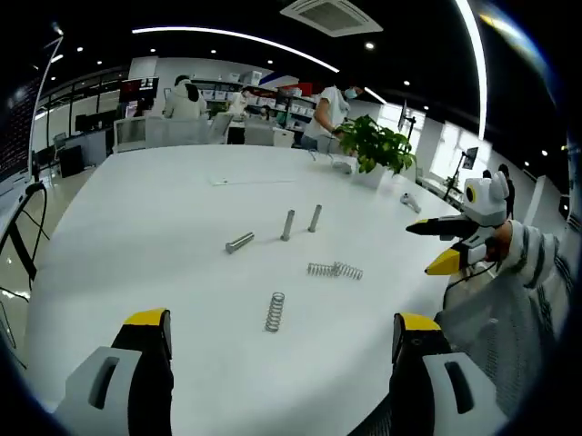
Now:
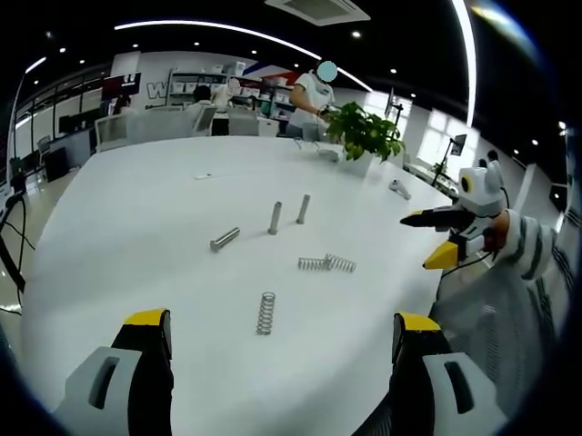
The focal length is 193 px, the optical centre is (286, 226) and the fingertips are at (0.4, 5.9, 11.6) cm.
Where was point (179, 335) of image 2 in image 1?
[185, 333]
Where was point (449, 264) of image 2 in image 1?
[451, 271]
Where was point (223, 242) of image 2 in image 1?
[237, 246]
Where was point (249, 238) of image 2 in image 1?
[262, 243]
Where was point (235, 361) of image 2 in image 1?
[242, 358]
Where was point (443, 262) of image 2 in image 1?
[444, 268]
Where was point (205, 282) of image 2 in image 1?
[217, 282]
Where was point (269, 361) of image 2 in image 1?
[275, 359]
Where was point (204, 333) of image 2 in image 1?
[212, 331]
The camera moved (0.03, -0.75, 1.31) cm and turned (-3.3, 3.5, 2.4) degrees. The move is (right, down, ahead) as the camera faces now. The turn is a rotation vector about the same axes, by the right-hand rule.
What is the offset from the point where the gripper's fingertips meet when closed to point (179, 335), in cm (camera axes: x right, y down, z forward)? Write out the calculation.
Match in image 1: (185, 333)
Lens distortion: too large to triangulate
Depth by eye ≈ 15.6 cm
Right of the camera ≈ -11.3 cm
Down from the camera ≈ 11.6 cm
Offset = (right, down, depth) - fingertips = (-11.3, 11.6, 15.6) - (0.4, 5.9, 11.6) = (-11.7, 5.7, 4.0) cm
If I closed now, would that point be between the fingertips? no
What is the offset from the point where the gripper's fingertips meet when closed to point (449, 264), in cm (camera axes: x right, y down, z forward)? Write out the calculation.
Match in image 1: (451, 271)
Lens distortion: too large to triangulate
Depth by eye ≈ 16.7 cm
Right of the camera ≈ 19.7 cm
Down from the camera ≈ 4.7 cm
Offset = (right, down, depth) - fingertips = (19.7, 4.7, 16.7) - (0.4, 5.9, 11.6) = (19.3, -1.2, 5.1) cm
If I closed now, would that point be between the fingertips? no
